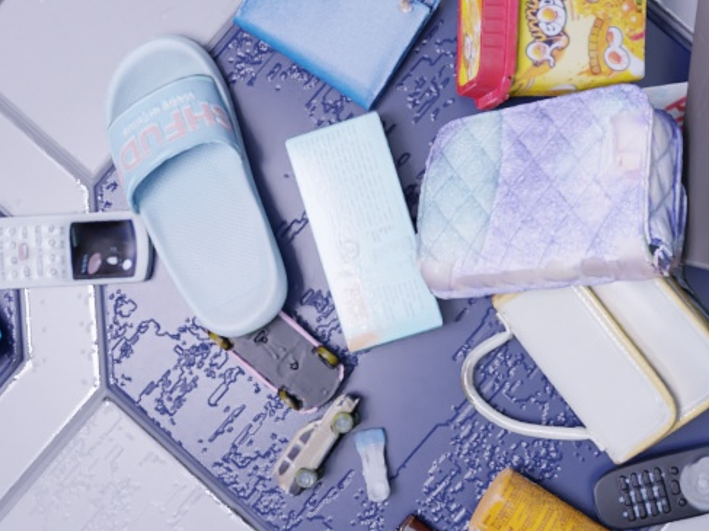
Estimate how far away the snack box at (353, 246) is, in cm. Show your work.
Endpoints: (330, 125), (397, 341)
Real size ≈ 17.3 cm
Size in the image = √((397 - 330)² + (341 - 125)²) = 226 px
Focal length ≈ 1340 px
Depth = focal length · real size / size in the image = 1340 · 17.3 / 226 = 102.6 cm
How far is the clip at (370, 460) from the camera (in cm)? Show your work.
Endpoints: (368, 428), (375, 502)
Real size ≈ 5.8 cm
Size in the image = √((375 - 368)² + (502 - 428)²) = 74 px
Depth = focal length · real size / size in the image = 1340 · 5.8 / 74 = 105.0 cm
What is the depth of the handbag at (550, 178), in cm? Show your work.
Endpoints: (417, 196), (685, 196)
Real size ≈ 19.1 cm
Size in the image = 685 - 417 = 268 px
Depth = focal length · real size / size in the image = 1340 · 19.1 / 268 = 95.5 cm
